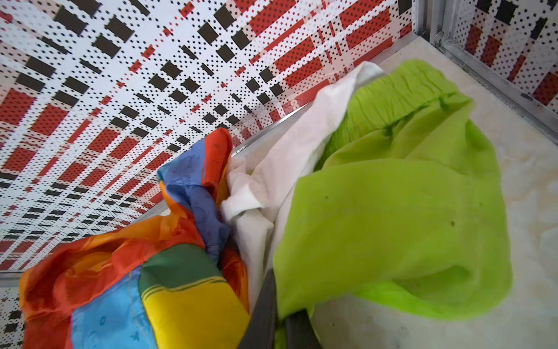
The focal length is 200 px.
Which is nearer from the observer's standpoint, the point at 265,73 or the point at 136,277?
the point at 136,277

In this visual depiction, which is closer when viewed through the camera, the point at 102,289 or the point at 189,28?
the point at 102,289

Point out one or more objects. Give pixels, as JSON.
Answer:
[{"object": "green cloth", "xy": [392, 217]}]

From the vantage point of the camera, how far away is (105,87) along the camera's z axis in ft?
0.952

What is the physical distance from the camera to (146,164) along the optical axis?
0.438m

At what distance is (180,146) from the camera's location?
1.398ft

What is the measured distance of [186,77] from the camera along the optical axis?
1.021ft

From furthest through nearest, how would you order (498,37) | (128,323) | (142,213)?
(142,213) > (498,37) > (128,323)

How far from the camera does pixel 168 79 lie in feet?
1.004

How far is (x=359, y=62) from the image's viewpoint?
0.344m

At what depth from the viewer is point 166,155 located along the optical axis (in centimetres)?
43.3

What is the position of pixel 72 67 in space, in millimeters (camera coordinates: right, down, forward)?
(-278, -128, 260)

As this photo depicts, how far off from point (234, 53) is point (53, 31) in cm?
20.8

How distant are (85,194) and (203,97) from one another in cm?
38.1

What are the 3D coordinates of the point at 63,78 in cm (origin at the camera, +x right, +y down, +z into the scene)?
(-29.8, -11.8, 26.6)

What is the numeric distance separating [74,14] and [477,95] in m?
0.468

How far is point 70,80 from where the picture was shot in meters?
0.270

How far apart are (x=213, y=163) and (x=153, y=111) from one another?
0.203m
